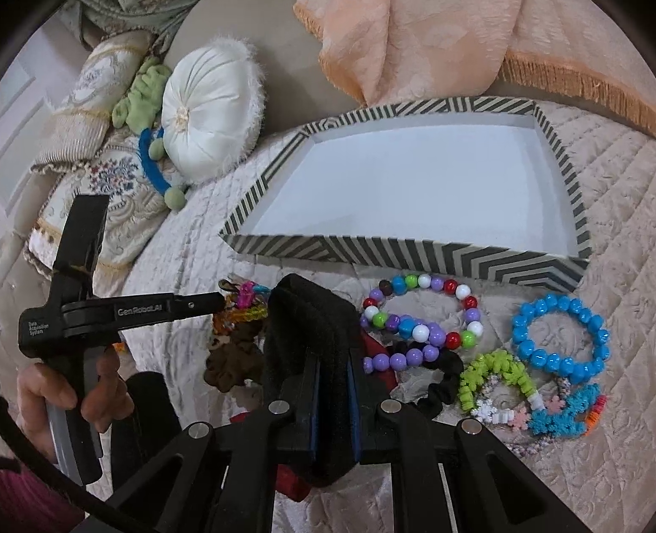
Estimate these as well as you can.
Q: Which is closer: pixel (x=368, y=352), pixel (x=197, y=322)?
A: pixel (x=368, y=352)
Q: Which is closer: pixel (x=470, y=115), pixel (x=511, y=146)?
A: pixel (x=511, y=146)
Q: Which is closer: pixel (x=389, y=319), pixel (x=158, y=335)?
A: pixel (x=389, y=319)
